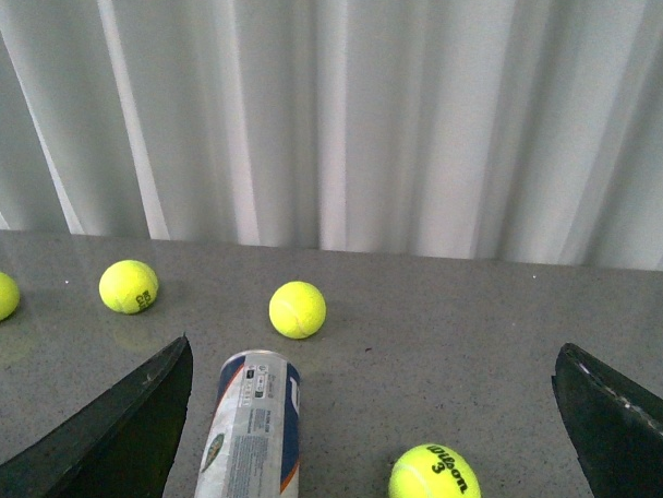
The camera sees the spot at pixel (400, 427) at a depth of 41.5 cm.
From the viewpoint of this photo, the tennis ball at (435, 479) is 30.4 cm away.
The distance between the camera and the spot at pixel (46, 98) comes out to 61.8 cm.
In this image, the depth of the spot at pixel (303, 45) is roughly 58.9 cm.
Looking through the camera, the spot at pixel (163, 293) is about 60.4 cm away.
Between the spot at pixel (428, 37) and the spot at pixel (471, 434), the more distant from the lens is the spot at pixel (428, 37).
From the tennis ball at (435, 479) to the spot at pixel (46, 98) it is 68.9 cm.
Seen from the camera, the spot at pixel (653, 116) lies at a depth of 59.3 cm.
